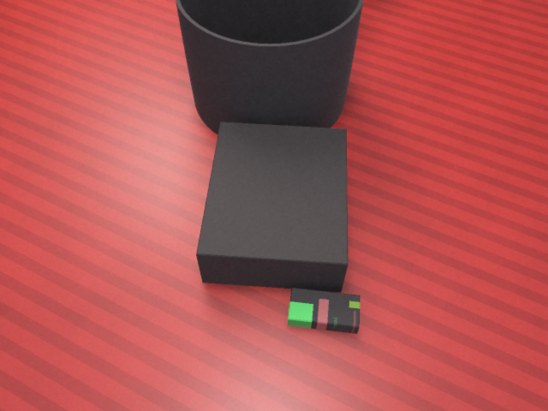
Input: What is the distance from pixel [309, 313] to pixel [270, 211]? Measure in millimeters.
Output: 84 mm
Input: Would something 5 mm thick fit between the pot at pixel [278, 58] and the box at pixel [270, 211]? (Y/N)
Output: Y
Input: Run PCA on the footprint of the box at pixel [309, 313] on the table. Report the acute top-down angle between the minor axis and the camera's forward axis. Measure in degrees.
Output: 7°
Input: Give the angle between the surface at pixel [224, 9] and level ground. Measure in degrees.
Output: 89°
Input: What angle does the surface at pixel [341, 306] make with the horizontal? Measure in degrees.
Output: 0°
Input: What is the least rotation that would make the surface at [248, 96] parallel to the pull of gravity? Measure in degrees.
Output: 1°
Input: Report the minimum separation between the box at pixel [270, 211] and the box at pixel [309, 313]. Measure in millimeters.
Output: 5 mm
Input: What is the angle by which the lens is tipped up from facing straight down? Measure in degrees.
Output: 35°
